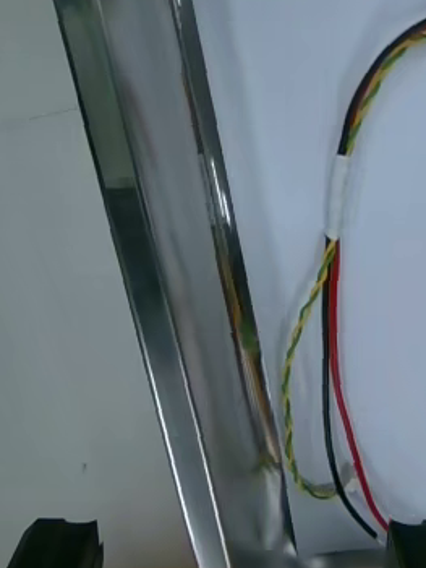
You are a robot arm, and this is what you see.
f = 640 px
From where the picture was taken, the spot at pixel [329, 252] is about 18 cm away.
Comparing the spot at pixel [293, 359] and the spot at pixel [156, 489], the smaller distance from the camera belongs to the spot at pixel [293, 359].
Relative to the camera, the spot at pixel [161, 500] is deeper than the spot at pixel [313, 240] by 5 cm.
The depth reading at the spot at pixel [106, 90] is 15 cm.
